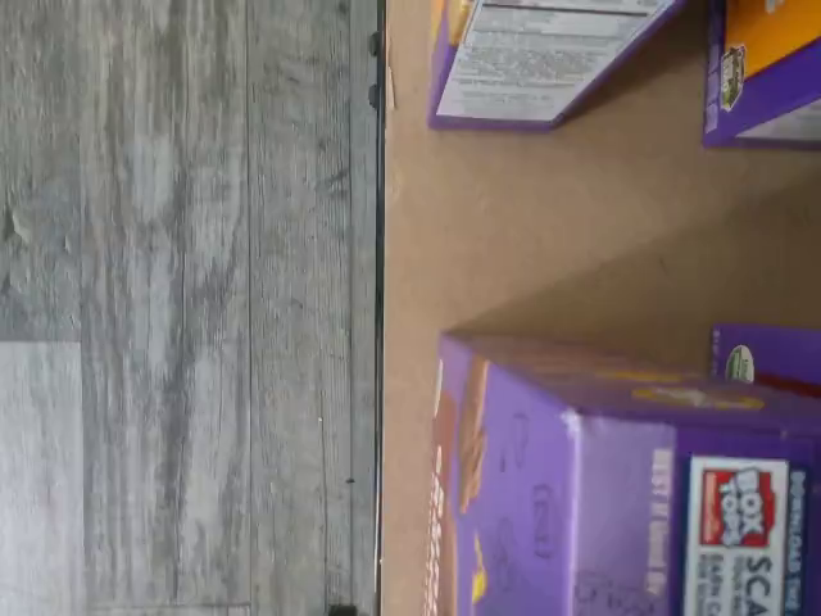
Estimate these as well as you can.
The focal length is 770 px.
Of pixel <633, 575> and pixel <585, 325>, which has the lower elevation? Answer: It's pixel <585, 325>.
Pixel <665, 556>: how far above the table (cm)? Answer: It's 20.2 cm up.
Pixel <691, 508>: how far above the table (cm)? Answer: It's 20.2 cm up.
